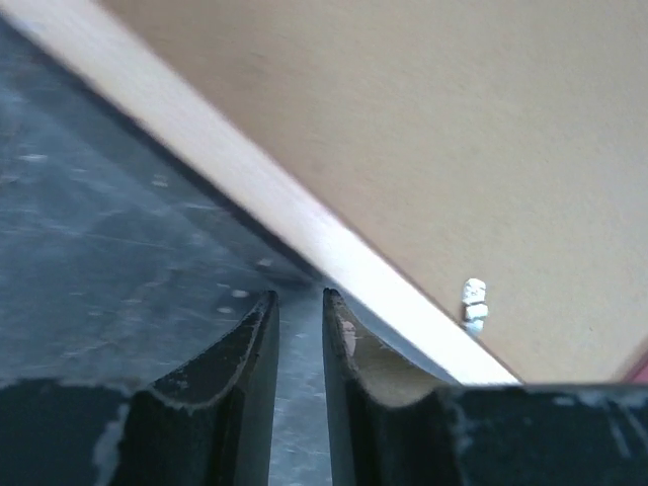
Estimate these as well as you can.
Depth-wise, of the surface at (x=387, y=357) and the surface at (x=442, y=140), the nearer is the surface at (x=387, y=357).
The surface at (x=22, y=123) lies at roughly 0.11m from the camera.
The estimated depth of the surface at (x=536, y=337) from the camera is 0.19m.
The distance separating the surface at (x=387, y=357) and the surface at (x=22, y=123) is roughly 0.11m.
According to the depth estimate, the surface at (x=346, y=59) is 0.13m from the camera.
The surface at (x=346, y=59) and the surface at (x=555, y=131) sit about 0.08m from each other.
